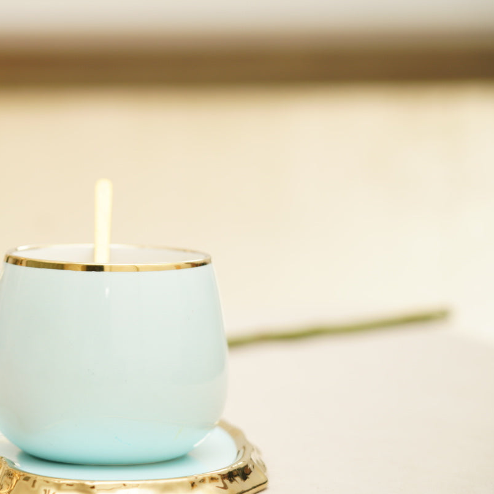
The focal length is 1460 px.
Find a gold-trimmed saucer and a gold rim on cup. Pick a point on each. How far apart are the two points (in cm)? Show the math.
Gold-trimmed saucer: pixel (64, 482), depth ≈ 53.9 cm
Gold rim on cup: pixel (104, 266), depth ≈ 53.7 cm
Difference in the image plane ≈ 8.1 cm
Depth difference = 53.9 − 53.7 = 0.2 cm
Total distance = √(difference in the image plane² + depth difference²) = √(8.1² + 0.2²) = 8.1 cm
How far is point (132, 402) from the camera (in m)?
0.536
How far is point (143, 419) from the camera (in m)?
0.539
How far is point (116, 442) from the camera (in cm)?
54.4
